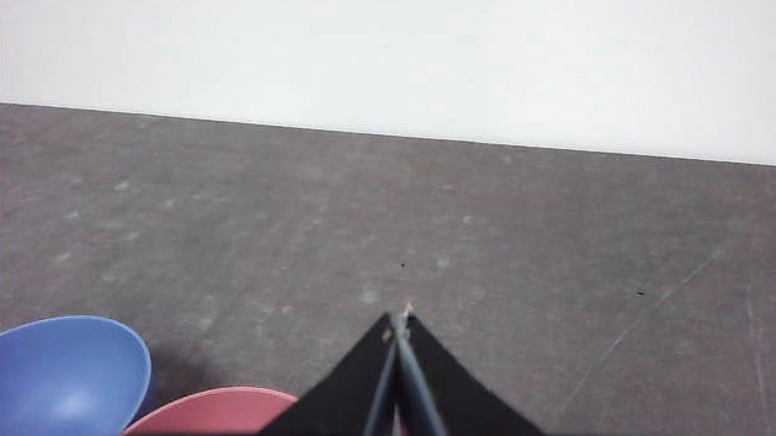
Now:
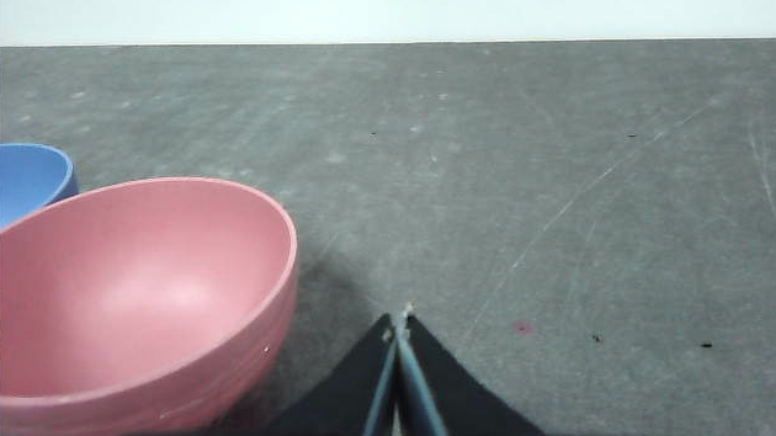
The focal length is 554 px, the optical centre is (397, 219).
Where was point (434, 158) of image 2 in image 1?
[459, 305]
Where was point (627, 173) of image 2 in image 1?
[636, 344]
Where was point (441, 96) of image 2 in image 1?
[465, 219]
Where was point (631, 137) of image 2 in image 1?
[640, 295]
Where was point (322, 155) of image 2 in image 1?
[356, 292]
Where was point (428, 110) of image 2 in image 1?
[453, 238]
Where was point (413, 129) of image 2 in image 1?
[439, 264]
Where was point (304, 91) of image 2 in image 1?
[337, 200]
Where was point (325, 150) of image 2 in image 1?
[359, 285]
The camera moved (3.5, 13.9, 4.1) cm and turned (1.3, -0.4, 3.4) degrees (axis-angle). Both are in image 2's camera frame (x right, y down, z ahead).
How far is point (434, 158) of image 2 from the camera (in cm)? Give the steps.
Same point in image 1: (459, 305)
Lens distortion: small
With the camera's turn undone = (459, 305) rotated by (-1.3, 0.4, -3.4) degrees = (469, 314)
Parallax in y = 314 - 158 = 156 px
Pixels from centre = 314 - 219 = 95 px
Depth = (focal length × move down - pixels from centre × move ahead) / parallax = (554 × 13.9 - 95 × 4.1) / 156 = (7700.6 - 389.5) / 156 = 7311.1 / 156 = 46.9 cm
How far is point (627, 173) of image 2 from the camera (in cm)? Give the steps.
Same point in image 1: (636, 344)
Lens distortion: small
With the camera's turn undone = (636, 344) rotated by (-1.3, 0.4, -3.4) degrees = (649, 343)
Parallax in y = 343 - 173 = 170 px
Pixels from centre = 343 - 219 = 124 px
Depth = (focal length × move down - pixels from centre × move ahead) / parallax = (554 × 13.9 - 124 × 4.1) / 170 = (7700.6 - 508.4) / 170 = 7192.2 / 170 = 42.3 cm
